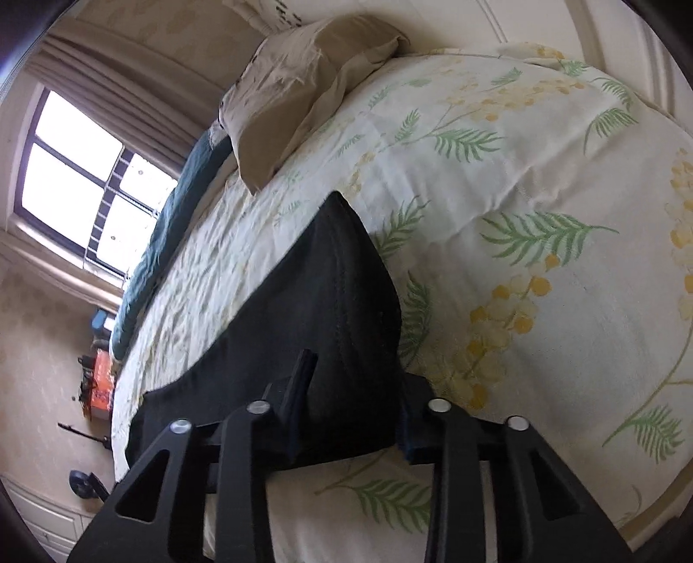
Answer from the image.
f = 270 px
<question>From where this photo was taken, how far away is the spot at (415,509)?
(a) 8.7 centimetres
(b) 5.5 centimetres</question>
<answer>(a)</answer>
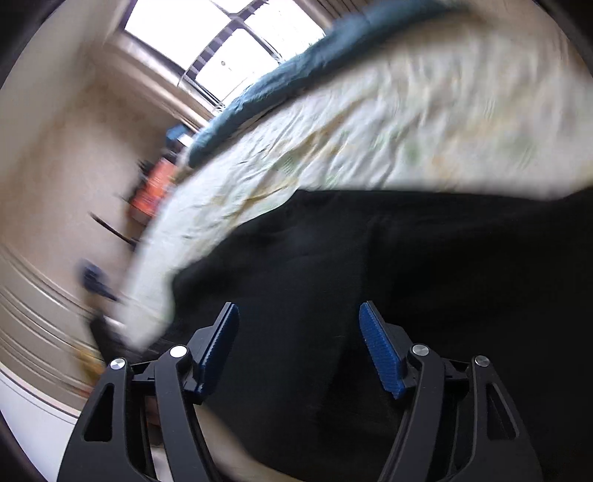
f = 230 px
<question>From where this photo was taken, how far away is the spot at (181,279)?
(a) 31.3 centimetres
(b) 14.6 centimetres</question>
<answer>(a)</answer>
